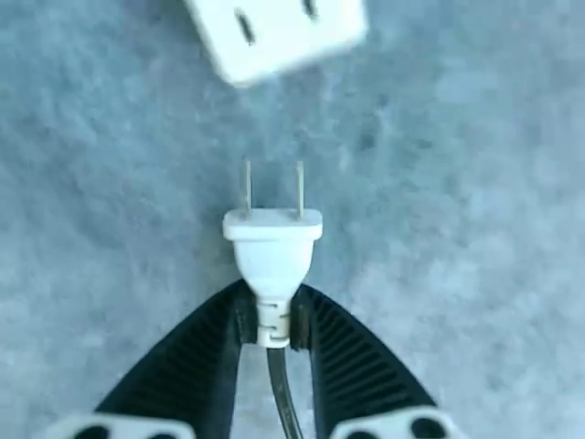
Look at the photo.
From the look of it, the white two-prong plug at pixel (272, 240) is 10.8 cm from the camera.
The depth of the surface at (469, 198) is 13.4 cm.
Seen from the camera, the surface at (332, 135) lies at a depth of 12.6 cm.
The estimated depth of the surface at (462, 155) from the camera is 12.9 cm.
The camera is separated from the surface at (453, 121) by 12.5 cm.
A string stretched from the white two-prong plug at pixel (272, 240) to the surface at (484, 182) would measure 7.3 cm.
From where the picture was taken, the surface at (240, 280) is about 12.4 cm away.
Relative to the camera, the surface at (409, 36) sits at a depth of 11.6 cm.
